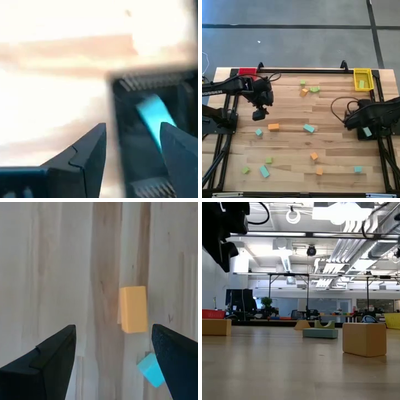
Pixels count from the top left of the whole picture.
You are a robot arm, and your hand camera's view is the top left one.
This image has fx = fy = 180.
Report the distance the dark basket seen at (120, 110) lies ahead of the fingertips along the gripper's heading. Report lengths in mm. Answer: 119 millimetres
